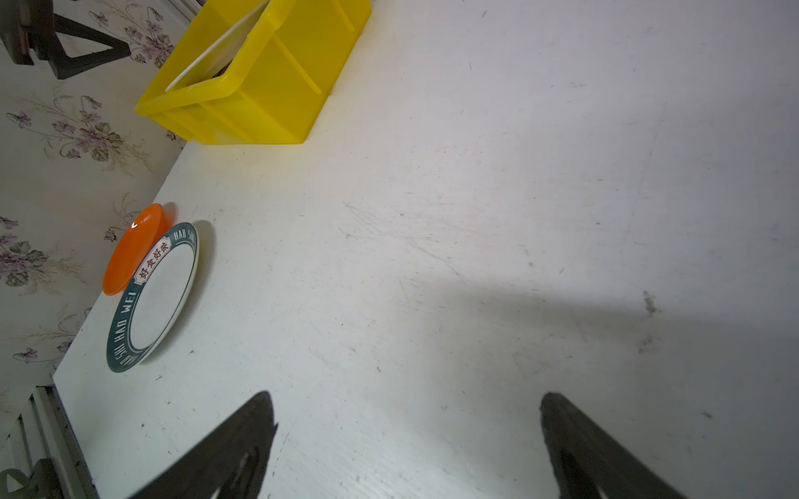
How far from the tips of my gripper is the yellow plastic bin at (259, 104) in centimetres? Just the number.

30.7

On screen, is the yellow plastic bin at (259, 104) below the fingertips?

no

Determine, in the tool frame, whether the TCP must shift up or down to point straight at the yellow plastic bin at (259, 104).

up

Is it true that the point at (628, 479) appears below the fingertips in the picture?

yes

